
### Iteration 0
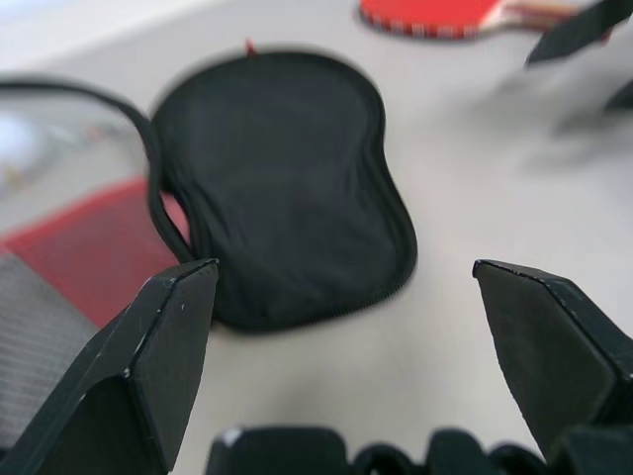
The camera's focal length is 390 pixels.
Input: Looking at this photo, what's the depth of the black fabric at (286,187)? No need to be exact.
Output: ~0.24 meters.
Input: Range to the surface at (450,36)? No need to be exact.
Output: ~0.36 meters.
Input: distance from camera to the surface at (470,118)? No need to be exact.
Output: ~0.28 meters.
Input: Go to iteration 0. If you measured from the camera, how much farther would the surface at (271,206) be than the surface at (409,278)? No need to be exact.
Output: ~0.03 meters.

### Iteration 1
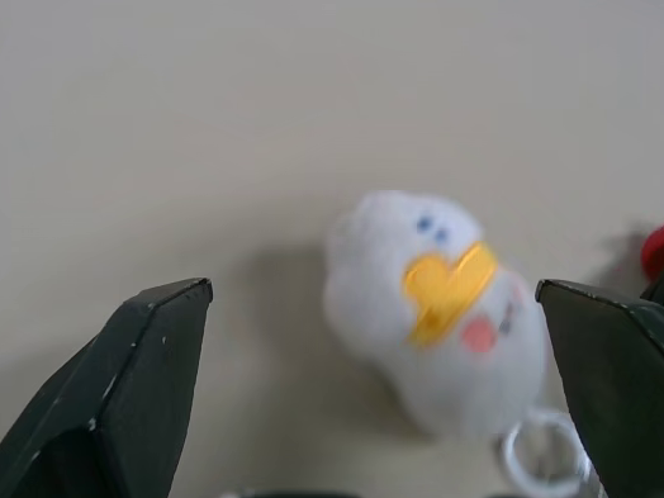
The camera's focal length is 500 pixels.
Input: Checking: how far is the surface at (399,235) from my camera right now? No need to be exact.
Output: ~0.13 meters.
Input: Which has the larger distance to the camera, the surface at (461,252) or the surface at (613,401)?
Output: The surface at (461,252).
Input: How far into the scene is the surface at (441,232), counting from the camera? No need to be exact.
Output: ~0.13 meters.
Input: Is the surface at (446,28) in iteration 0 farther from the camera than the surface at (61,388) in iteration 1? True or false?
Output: True.
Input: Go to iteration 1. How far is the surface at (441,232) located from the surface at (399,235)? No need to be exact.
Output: ~0.01 meters.
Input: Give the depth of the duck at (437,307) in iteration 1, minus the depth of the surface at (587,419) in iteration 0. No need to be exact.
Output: 0.06 meters.
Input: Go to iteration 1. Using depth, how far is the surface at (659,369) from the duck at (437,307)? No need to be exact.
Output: ~0.06 meters.
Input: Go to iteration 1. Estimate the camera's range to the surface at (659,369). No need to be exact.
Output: ~0.07 meters.
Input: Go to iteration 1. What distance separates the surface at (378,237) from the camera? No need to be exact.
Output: ~0.13 meters.
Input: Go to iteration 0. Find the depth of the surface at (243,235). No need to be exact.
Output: ~0.22 meters.
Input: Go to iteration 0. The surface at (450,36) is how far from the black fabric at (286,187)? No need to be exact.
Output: ~0.24 meters.
